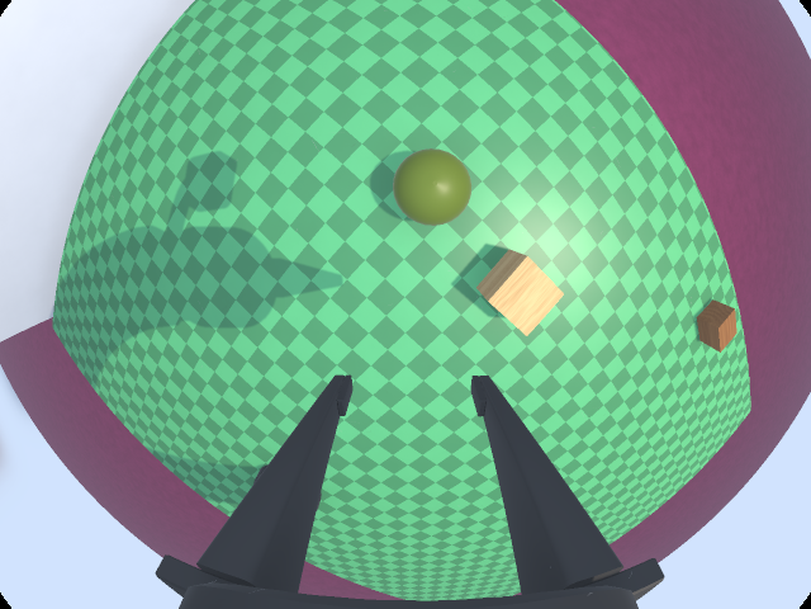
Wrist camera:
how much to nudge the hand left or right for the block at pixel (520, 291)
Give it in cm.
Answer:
7.9 centimeters right
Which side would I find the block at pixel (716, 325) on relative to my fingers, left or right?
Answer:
Right
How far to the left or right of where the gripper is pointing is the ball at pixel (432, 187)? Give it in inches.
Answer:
0.5 inches right
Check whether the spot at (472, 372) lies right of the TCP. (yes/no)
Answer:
Yes
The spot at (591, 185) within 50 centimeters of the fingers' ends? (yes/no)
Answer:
Yes
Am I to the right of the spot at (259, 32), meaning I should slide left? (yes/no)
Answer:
Yes
